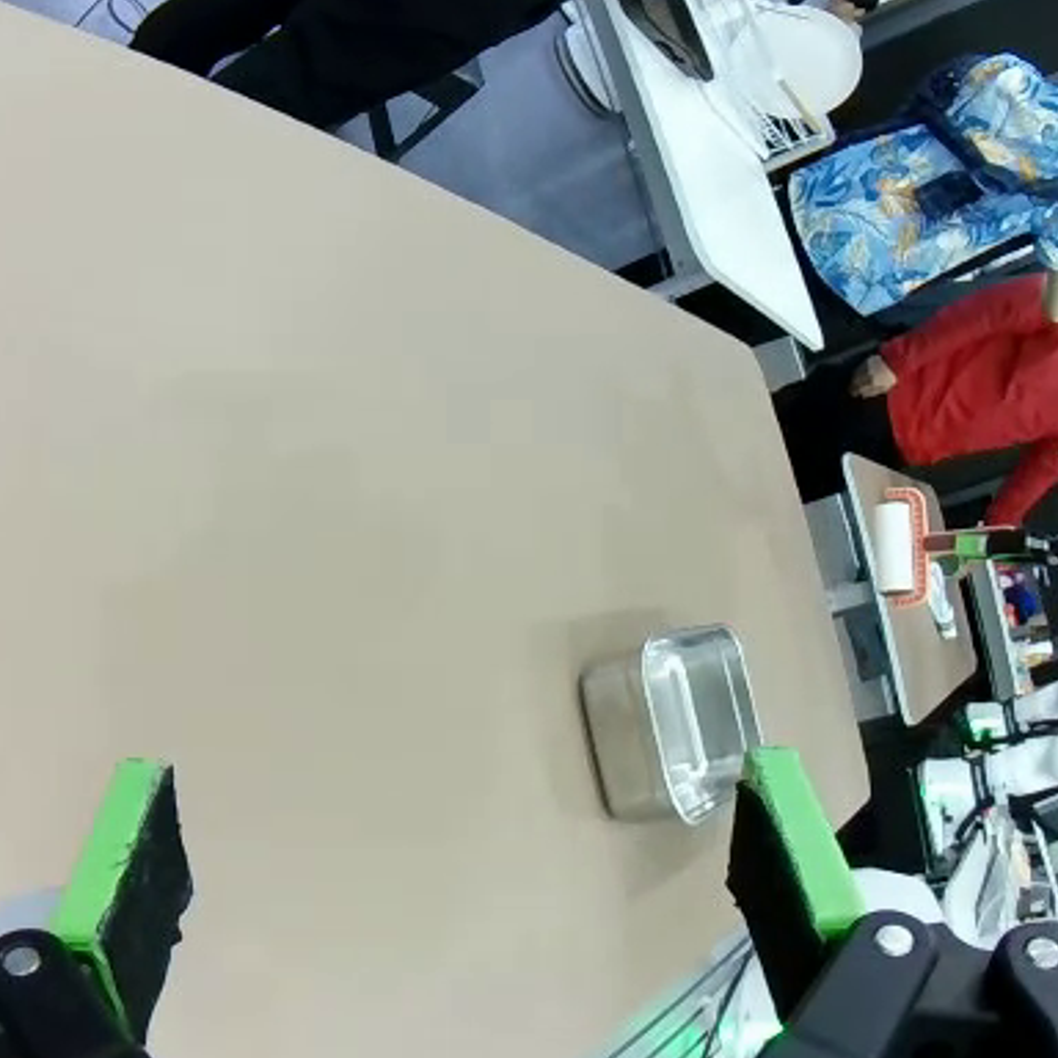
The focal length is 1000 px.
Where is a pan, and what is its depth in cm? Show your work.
Pixel: (673, 720)
Opposite edges: (652, 637), (692, 822)
Apparent size = sqrt((692 - 652)^2 + (822 - 637)^2) = 189 px
Actual size ≈ 12.4 cm
Distance = focal length * actual size / apparent size = 1000 * 12.4 / 189 = 65.6 cm
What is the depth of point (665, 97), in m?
1.353
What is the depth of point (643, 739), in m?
0.610
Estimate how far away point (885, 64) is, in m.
4.308
